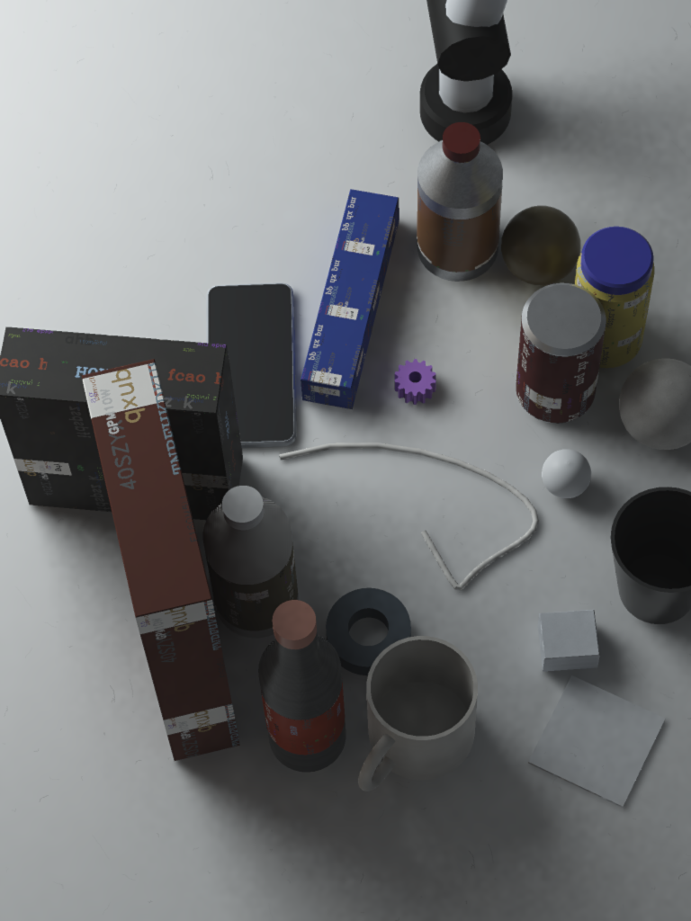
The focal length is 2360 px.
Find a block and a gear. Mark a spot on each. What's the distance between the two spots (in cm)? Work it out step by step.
Block: at (568, 640), depth ≈ 182.5 cm
Gear: at (417, 375), depth ≈ 195.3 cm
Gap in the image plane ≈ 23.9 cm
Depth gap = 195.3 − 182.5 = 12.8 cm
Total distance = √(gap in the image plane² + depth gap²) = √(23.9² + 12.8²) = 27.1 cm
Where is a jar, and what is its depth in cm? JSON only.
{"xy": [618, 288], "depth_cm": 184.5}
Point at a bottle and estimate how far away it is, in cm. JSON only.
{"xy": [249, 561], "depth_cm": 174.5}
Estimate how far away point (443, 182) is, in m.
1.895
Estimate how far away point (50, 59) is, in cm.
211.7
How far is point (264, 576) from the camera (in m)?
1.762
